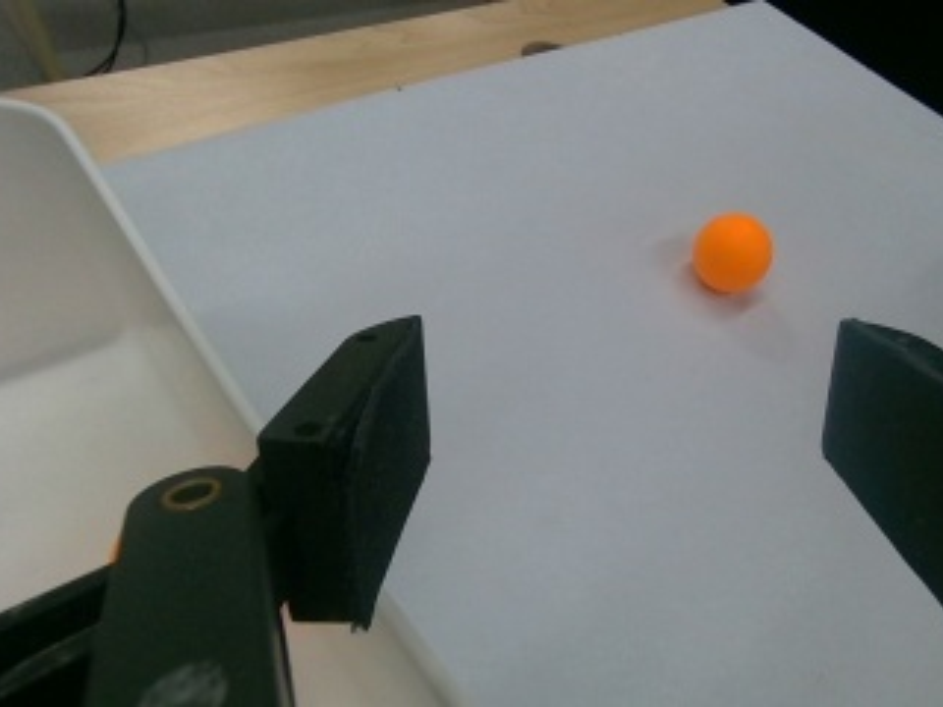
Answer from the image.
From the viewpoint of this photo, the orange ping-pong ball is 12.5 inches away.
A gripper closing on the orange ping-pong ball needs an opening of about 1.5 inches.
